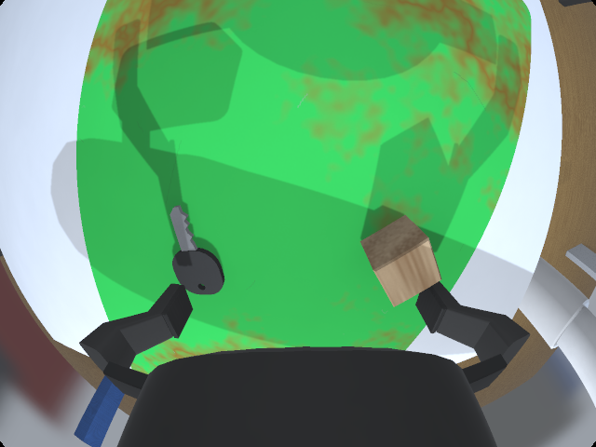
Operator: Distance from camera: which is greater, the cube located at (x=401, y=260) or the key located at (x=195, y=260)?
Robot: The key.
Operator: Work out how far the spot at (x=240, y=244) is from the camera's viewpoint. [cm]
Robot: 9.7cm.
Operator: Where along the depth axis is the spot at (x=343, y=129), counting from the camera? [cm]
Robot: 7.8cm.
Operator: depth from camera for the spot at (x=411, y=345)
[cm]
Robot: 13.1cm.
